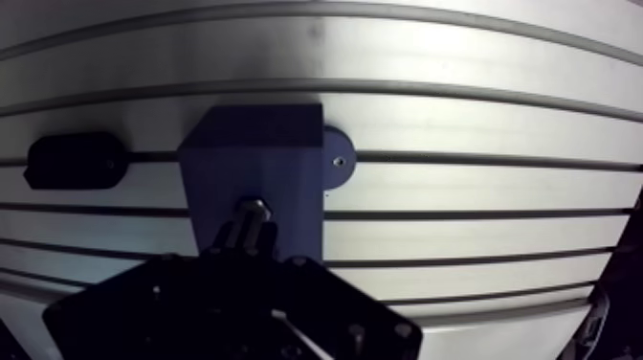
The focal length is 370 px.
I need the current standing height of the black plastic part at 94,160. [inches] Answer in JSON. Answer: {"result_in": 0.7}
